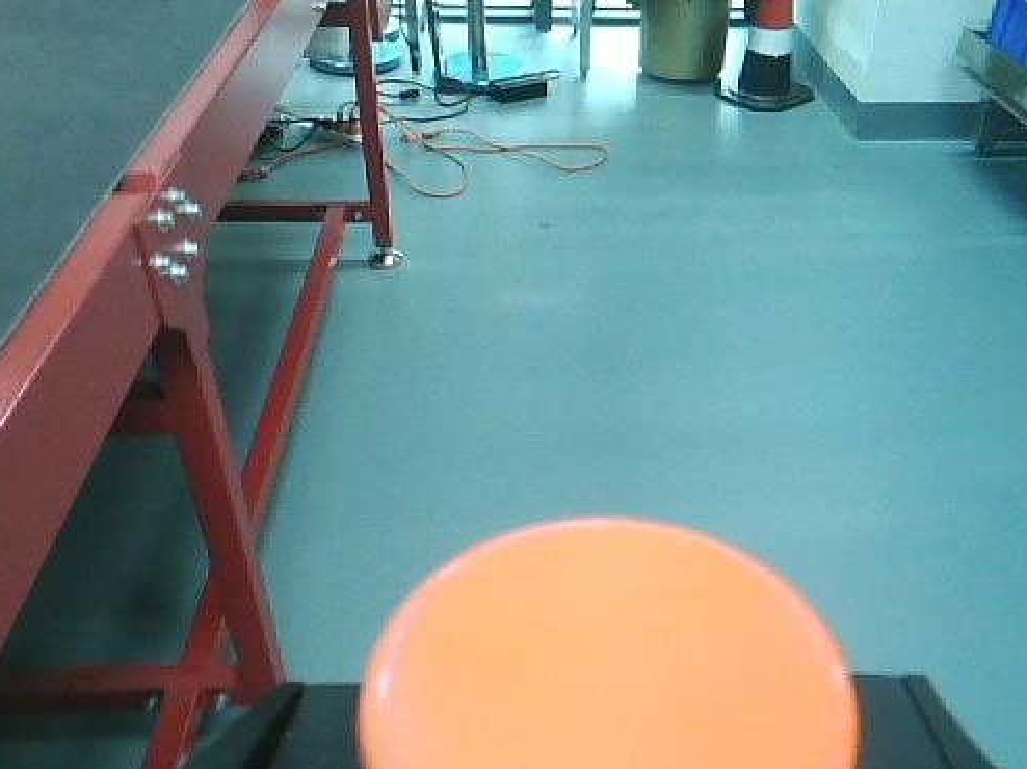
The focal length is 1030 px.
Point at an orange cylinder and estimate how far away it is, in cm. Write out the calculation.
Pixel: (612, 718)
Edges: (362, 758), (855, 758)
Span in pixels = 855 - 362 = 493 px
True span ≈ 4.5 cm
Distance from the camera = focal length · true span / span in pixels = 1030 · 4.5 / 493 = 9.4 cm
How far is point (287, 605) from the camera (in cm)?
150.4
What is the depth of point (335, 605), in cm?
150.8
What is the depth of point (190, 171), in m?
0.976
